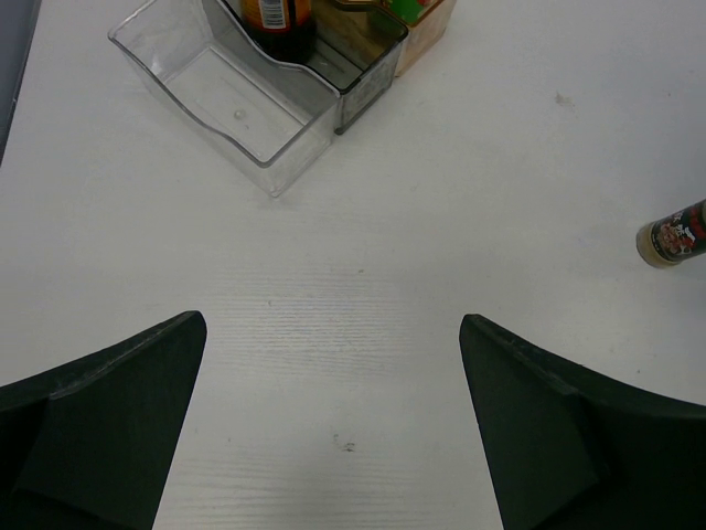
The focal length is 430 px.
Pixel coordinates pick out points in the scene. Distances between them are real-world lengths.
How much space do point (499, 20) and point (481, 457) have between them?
39.3 cm

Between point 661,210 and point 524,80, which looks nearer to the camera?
point 661,210

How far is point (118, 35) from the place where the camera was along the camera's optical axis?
1.020 feet

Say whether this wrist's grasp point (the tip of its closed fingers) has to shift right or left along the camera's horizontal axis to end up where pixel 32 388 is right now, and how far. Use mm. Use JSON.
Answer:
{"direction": "left", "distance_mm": 55}

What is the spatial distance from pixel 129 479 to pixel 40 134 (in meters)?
0.363

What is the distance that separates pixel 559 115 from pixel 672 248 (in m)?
0.149

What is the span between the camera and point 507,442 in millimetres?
106

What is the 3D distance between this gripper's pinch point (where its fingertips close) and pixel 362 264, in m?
0.193

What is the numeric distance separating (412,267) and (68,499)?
286 millimetres

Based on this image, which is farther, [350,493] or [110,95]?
[110,95]

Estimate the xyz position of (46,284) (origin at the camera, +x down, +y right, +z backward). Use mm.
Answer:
(9, -227, -322)

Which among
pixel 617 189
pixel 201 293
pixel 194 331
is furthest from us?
pixel 617 189

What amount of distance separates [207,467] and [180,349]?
8.14 inches

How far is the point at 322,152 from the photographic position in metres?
0.363

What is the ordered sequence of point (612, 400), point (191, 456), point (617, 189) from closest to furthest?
1. point (612, 400)
2. point (191, 456)
3. point (617, 189)

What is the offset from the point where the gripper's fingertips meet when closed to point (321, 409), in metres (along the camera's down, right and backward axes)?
(0.082, -0.014, -0.161)

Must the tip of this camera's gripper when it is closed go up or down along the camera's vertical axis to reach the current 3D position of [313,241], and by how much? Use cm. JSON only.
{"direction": "up", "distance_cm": 4.1}

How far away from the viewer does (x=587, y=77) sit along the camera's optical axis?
0.400 metres

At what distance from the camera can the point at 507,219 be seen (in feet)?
1.174

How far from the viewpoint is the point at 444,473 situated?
30.4 centimetres

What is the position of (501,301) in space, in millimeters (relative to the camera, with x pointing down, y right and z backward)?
(24, 121, -339)

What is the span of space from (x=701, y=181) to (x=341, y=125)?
12.69 inches

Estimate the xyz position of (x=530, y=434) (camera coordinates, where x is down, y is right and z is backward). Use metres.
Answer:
(0.035, 0.040, -0.093)

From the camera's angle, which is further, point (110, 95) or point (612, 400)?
point (110, 95)

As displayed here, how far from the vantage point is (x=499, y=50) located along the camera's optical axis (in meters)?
0.402

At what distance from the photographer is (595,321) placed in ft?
1.114

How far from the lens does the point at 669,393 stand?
1.077 feet
